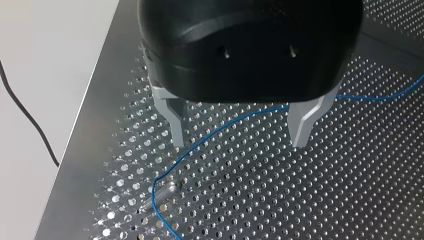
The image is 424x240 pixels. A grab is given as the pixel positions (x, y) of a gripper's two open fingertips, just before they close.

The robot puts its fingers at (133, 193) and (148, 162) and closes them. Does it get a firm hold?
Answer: No

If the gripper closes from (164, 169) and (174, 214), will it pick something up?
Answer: Yes

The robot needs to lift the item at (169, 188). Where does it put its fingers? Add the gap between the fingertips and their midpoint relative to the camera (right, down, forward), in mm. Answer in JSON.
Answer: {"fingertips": [[155, 177], [176, 207]], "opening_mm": 34, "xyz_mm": [-45, 58, 278]}

